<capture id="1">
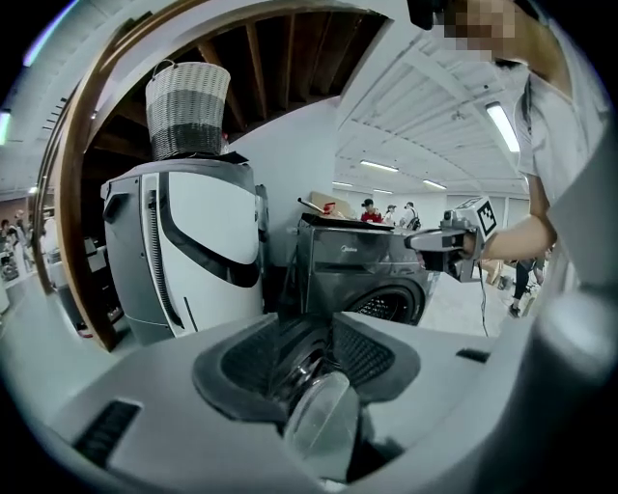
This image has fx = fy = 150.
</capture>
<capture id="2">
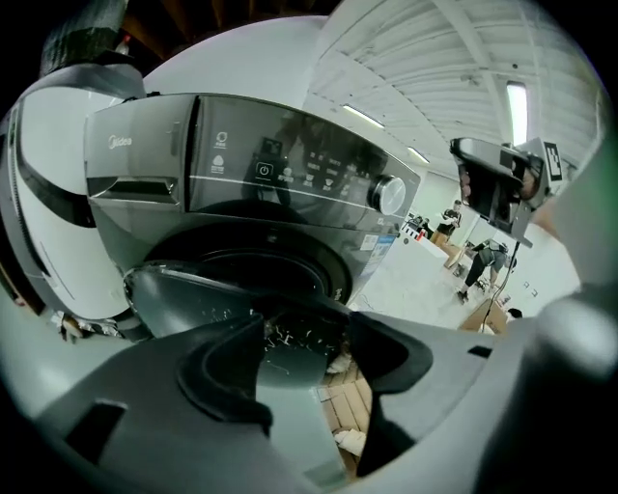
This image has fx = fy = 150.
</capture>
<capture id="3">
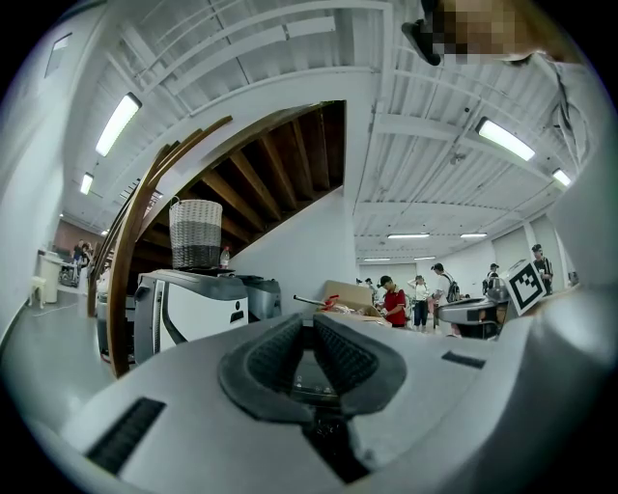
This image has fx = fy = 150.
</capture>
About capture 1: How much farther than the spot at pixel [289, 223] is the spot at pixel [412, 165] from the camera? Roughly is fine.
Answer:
Estimated 1.9 metres.
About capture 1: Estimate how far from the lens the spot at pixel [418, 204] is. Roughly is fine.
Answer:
It's roughly 5.7 metres from the lens.
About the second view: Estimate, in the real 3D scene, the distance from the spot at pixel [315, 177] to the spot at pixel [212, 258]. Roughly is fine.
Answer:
About 0.2 metres, straight-line.
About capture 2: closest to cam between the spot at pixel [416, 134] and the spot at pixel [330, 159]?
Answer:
The spot at pixel [330, 159].
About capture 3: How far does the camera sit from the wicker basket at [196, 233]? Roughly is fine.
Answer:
Around 0.8 metres.
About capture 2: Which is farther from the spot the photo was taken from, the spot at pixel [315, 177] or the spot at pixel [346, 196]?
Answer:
My answer is the spot at pixel [346, 196].
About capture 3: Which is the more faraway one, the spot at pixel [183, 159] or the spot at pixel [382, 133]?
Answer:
Farther: the spot at pixel [382, 133]
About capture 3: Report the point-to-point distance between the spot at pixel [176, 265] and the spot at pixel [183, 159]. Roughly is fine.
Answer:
The distance is about 1.0 metres.
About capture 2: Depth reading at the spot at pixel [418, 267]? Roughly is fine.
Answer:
It's 2.0 metres away.
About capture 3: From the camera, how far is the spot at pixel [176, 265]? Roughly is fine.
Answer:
Estimated at 0.7 metres.
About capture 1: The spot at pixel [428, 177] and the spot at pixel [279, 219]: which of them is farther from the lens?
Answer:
The spot at pixel [428, 177] is further.
